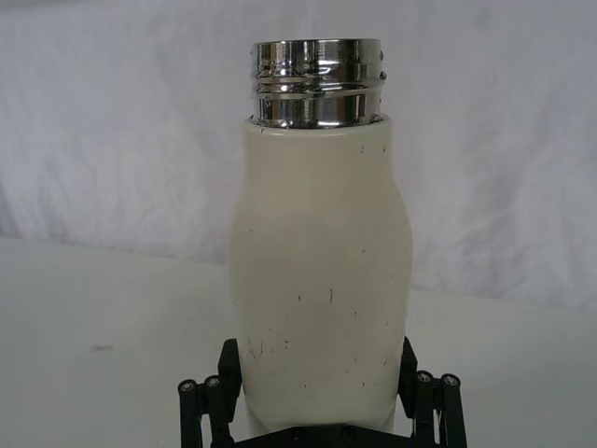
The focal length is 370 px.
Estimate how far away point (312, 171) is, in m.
0.105
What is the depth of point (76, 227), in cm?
58.8
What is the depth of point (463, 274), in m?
0.440
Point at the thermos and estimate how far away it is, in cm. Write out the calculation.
Location: (323, 280)
Edge pixels: (315, 39), (324, 423)
Size in the image = sqrt((324 - 315)**2 + (423 - 39)**2) = 384 px
Physical size ~ 12.9 cm
Depth = focal length * physical size / size in the image = 370 * 12.9 / 384 = 12.4 cm
